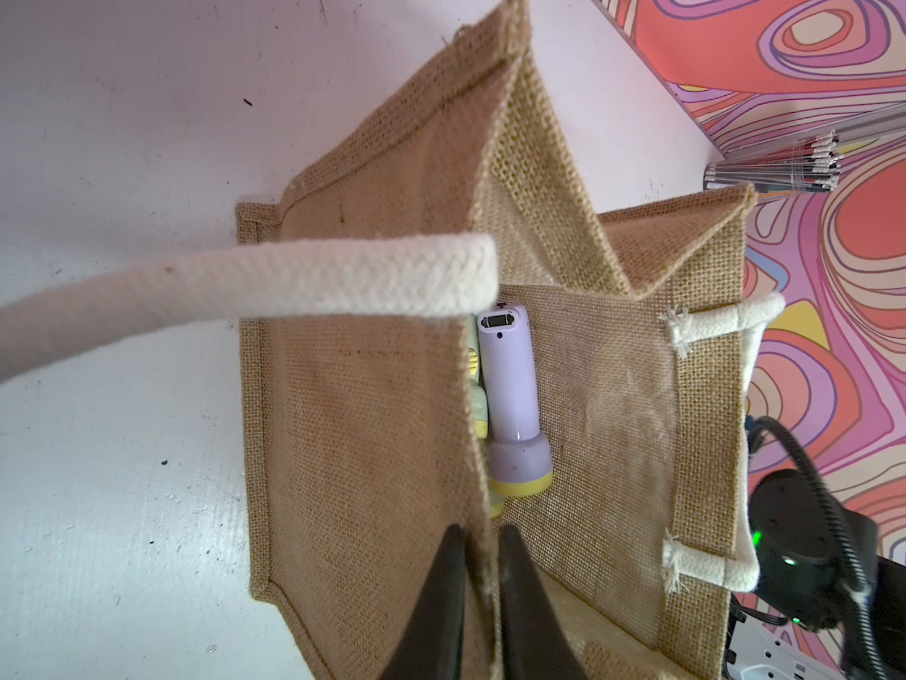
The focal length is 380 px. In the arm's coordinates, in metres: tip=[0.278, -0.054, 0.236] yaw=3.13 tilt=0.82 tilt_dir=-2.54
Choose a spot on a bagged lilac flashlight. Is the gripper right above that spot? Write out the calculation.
Bagged lilac flashlight: at (508, 382)
Where the gripper would land: (370, 473)
Error right in the picture ≈ 0.131 m
Error up in the picture ≈ 0.012 m
Picture right, in the arm's axes = (cos(yaw), sin(yaw)) = (cos(3.13), sin(3.13)) = (-1.000, 0.012)
Picture up, in the arm's axes = (-sin(yaw), cos(yaw)) = (-0.012, -1.000)
Move = error right · picture right + error up · picture up = 0.131 · (-1.000, 0.012) + 0.012 · (-0.012, -1.000) = (-0.131, -0.010) m
New position = tip + move = (0.278, -0.054) + (-0.131, -0.010) = (0.147, -0.064) m
Length of the move = √((-0.131)² + (-0.010)²) = 0.131 m
Lined up (within 0.02 m)? 0.131 ≥ 0.02, so no
